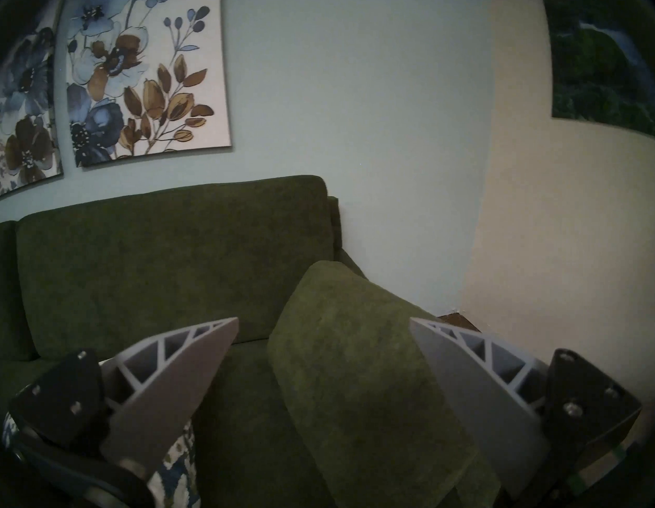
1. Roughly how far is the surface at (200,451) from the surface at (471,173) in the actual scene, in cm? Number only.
146.7
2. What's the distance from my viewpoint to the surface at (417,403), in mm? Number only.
270
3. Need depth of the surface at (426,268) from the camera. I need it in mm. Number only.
1389
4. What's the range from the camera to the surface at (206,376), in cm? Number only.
8.5
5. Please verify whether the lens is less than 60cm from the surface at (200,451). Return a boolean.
True
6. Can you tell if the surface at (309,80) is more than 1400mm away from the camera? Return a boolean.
False
